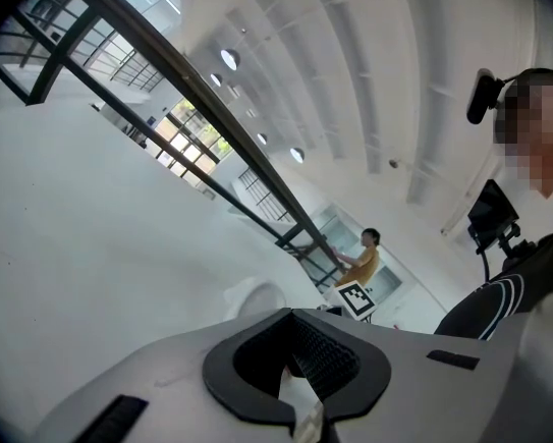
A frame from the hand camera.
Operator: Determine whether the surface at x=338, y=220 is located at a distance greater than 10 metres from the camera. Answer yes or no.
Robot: no
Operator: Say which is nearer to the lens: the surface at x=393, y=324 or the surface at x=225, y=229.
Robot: surface at x=225, y=229
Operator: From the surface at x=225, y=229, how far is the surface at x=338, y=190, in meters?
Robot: 5.4
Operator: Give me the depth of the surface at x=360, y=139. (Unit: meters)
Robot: 4.1
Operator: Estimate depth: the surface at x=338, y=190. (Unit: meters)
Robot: 5.3
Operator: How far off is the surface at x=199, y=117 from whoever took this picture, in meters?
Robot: 6.3
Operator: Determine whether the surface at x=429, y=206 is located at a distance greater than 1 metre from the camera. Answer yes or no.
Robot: yes
